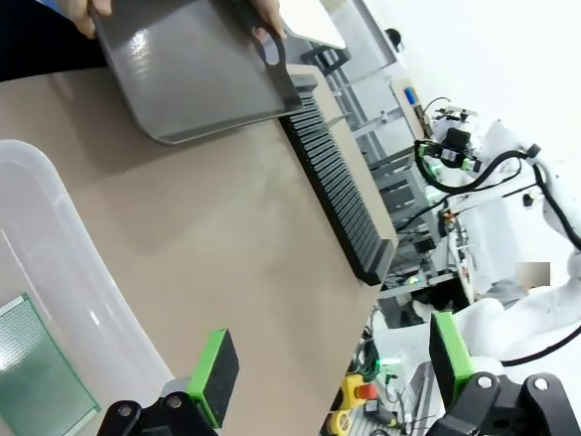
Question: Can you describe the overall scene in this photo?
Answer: A light brown tabletop holds a clear plastic bin with a green panel in it and a long black slotted rack. Someone's hands are holding a dark grey tray above the table. Beyond the table is a cluttered workspace with white robotic equipment and cables.

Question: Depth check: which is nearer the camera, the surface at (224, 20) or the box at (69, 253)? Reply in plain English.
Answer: Comparing how far the surface at (224, 20) and the box at (69, 253) are from the camera, the nearer is the box at (69, 253).

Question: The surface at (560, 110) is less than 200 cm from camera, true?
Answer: no

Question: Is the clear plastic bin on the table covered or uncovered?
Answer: Uncovered, with an open top

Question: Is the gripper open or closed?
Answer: The gripper is open.

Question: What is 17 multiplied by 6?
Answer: 17 multiplied by 6 is 102.

